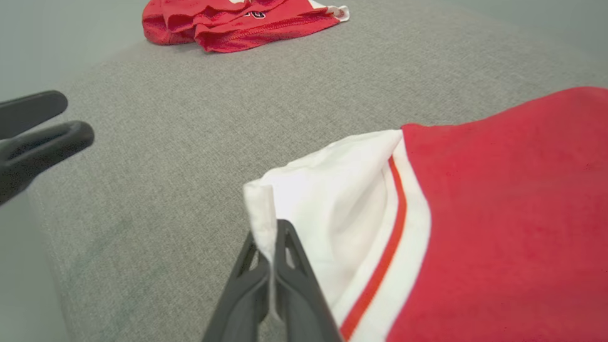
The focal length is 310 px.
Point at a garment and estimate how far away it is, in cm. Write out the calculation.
Location: (231, 15)
Edge pixels: (142, 16), (349, 16)
Size in the image = 349 − 142 = 207 px
True size ≈ 22.9 cm
Distance = focal length × true size ÷ size in the image = 310 × 22.9 ÷ 207 = 34.3 cm
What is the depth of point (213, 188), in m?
0.210
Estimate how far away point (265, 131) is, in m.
0.231
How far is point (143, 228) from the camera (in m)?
0.206
